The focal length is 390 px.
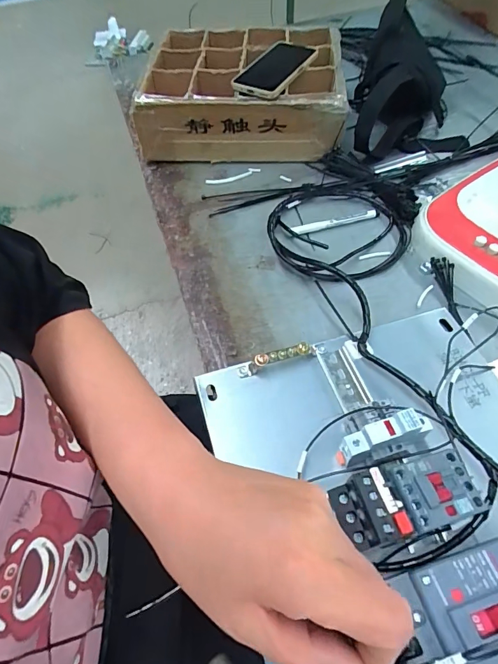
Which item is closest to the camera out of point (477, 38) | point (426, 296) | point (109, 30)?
point (426, 296)

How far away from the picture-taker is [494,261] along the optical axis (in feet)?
1.57

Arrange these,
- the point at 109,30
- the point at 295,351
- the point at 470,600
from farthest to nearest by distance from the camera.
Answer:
1. the point at 109,30
2. the point at 295,351
3. the point at 470,600

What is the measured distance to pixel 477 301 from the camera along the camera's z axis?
19.08 inches

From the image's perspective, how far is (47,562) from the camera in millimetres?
191

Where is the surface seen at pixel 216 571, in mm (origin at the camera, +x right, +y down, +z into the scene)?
(-15, 108, 181)

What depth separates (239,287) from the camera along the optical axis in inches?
20.16

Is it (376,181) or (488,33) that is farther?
(488,33)

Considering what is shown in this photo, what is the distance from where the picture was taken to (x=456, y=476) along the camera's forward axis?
0.966ft

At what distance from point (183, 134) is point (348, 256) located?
0.33 metres

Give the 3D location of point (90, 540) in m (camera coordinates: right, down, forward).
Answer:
(-0.100, 0.132, 0.251)

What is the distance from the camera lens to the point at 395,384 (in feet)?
1.40

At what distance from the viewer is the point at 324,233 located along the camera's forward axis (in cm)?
56.5

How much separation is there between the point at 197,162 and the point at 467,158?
44.8cm

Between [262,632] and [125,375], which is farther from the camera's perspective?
[125,375]

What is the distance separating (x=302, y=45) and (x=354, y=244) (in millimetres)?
414

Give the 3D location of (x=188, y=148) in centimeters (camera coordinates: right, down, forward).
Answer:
(-10.1, -30.5, 64.2)

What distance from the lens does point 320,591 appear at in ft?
0.54

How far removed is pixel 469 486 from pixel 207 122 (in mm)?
572

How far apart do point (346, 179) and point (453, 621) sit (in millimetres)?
549

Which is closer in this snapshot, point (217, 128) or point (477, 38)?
point (217, 128)

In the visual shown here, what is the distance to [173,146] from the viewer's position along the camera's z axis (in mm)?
639

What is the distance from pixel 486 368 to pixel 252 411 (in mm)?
256
